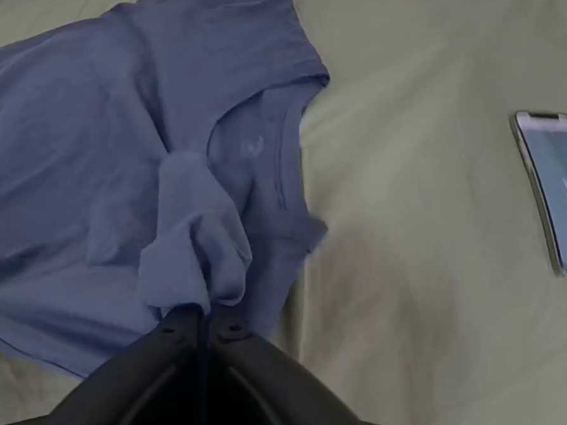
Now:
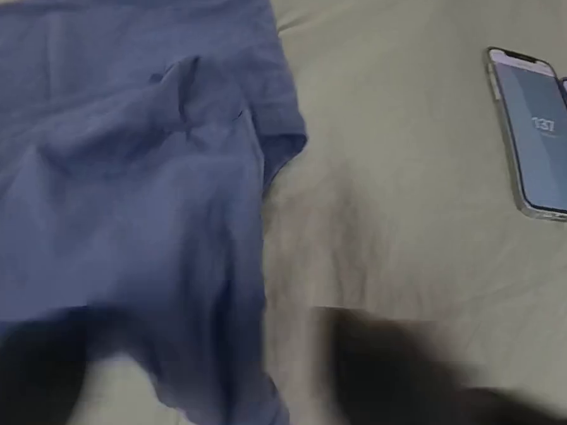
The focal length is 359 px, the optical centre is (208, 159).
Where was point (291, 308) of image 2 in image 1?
[369, 407]
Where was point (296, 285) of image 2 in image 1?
[372, 384]
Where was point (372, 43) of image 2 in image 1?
[409, 130]
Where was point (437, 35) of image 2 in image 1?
[467, 110]
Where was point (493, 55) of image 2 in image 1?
[520, 120]
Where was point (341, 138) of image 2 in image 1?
[395, 239]
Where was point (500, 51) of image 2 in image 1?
[526, 114]
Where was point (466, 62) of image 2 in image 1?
[497, 135]
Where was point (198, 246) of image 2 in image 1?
hidden
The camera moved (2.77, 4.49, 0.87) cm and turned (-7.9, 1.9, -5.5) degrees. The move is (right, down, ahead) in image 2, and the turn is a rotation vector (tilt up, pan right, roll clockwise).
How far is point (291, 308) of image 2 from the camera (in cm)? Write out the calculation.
Same point in image 1: (369, 407)
Lens distortion: too large to triangulate
Depth by eye ≈ 15.7 cm
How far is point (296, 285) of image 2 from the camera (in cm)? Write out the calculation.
Same point in image 1: (372, 384)
Lens distortion: too large to triangulate
Depth by eye ≈ 16.2 cm
